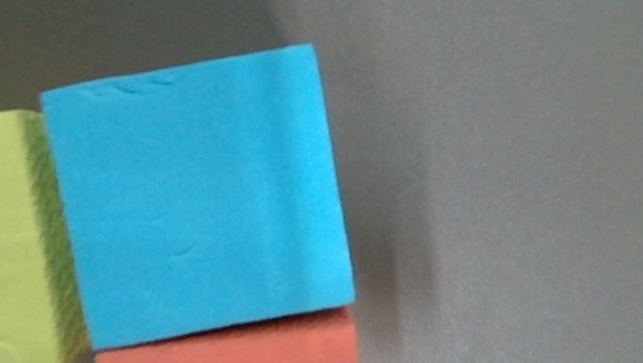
To grasp the light blue block, what opening width is needed? No need to be exact.
60 mm.

